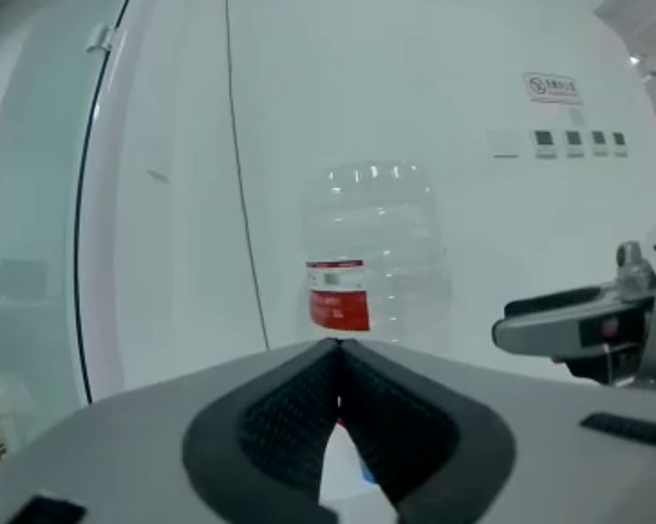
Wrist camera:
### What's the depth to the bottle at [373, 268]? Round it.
37cm

